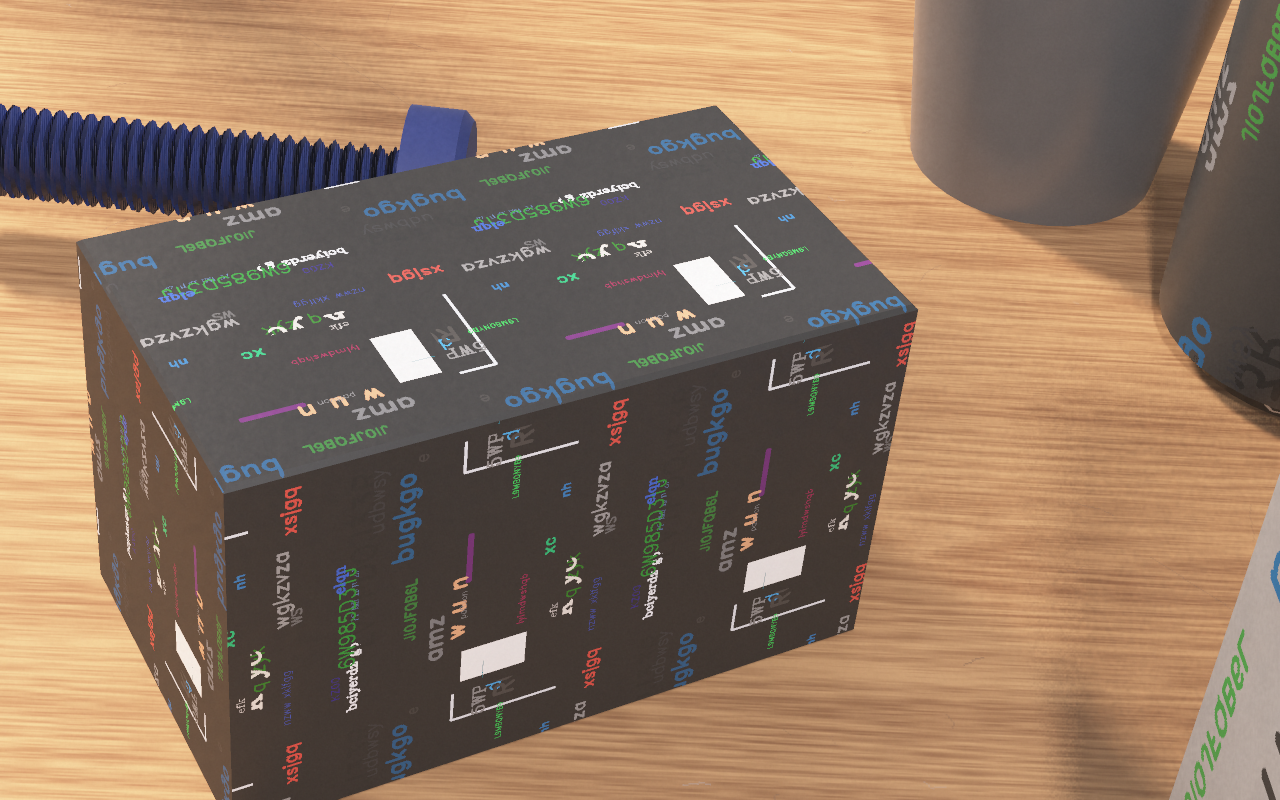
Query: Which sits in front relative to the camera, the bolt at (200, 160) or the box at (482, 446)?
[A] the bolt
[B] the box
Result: [B] the box
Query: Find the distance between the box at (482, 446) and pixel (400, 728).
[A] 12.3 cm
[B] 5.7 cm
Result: [B] 5.7 cm
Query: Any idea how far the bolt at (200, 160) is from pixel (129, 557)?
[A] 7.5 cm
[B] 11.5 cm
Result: [B] 11.5 cm
